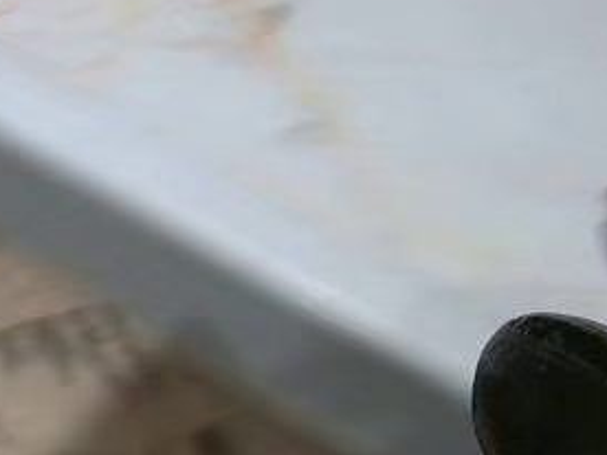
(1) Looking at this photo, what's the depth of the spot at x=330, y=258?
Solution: 24.4 centimeters.
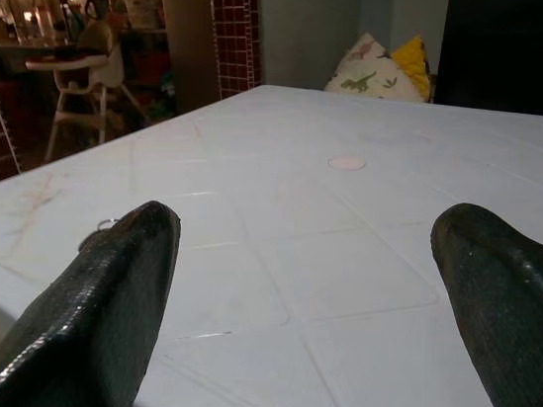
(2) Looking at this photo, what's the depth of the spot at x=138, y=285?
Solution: 7.4 centimeters.
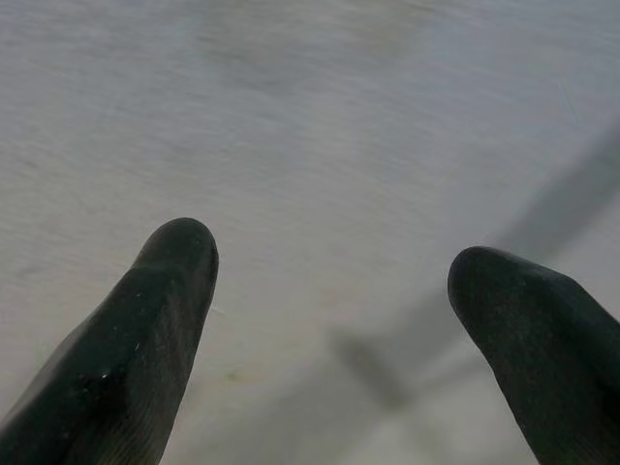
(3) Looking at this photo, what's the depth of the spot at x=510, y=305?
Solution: 7.9 centimeters.
